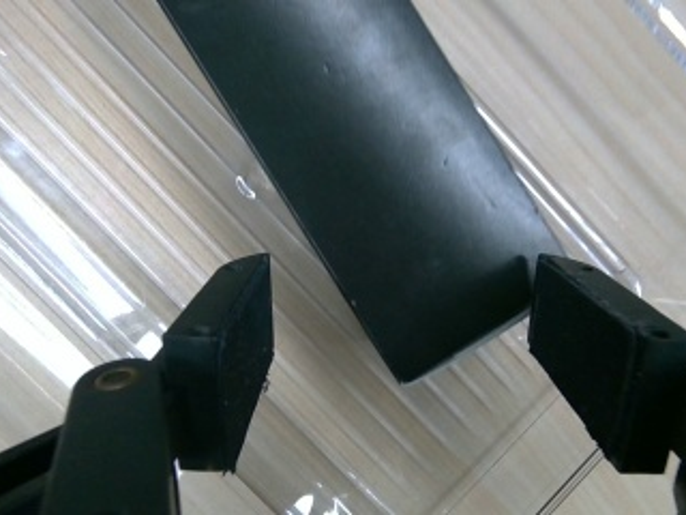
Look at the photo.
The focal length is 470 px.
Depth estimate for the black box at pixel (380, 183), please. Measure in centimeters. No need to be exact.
The depth is 12 cm.

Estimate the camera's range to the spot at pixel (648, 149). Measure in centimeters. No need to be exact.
Roughly 17 cm from the viewpoint.

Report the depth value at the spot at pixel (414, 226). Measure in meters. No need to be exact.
Its depth is about 0.12 m.

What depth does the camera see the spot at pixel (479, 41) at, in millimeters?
167 mm from the camera.

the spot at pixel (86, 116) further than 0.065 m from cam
Yes

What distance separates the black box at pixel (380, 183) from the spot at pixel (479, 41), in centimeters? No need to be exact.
roughly 8 cm

